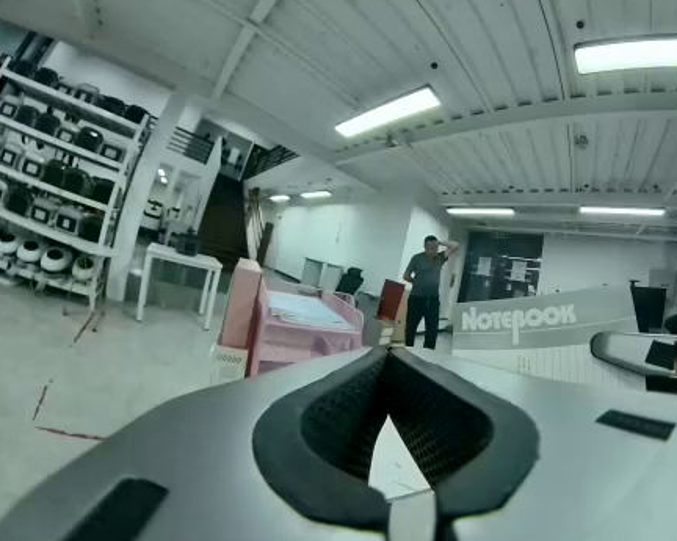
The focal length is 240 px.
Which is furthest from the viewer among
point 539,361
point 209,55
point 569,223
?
point 569,223

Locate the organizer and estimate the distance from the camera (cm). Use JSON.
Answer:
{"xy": [296, 320], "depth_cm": 56.7}

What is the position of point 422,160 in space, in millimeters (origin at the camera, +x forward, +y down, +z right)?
(3056, -1606, 1198)

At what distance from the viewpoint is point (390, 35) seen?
124.2 centimetres

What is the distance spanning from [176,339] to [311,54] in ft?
10.099

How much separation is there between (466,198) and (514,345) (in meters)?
4.309

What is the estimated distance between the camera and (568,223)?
3025 millimetres

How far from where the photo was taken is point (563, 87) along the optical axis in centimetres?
97.7

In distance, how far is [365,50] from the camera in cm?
147.9

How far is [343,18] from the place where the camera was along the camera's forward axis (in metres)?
1.199

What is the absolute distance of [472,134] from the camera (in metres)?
1.849

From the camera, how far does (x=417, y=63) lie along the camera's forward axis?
1.433 m

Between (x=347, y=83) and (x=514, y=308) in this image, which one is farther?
(x=347, y=83)

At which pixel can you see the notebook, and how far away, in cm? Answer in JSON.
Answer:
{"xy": [544, 317], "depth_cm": 18.0}

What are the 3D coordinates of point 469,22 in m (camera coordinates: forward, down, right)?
(0.896, -1.658, 0.804)

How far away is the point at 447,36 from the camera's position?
42.44 inches

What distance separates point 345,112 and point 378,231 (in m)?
2.285

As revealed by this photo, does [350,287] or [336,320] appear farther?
[350,287]

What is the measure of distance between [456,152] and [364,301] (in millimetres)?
2639
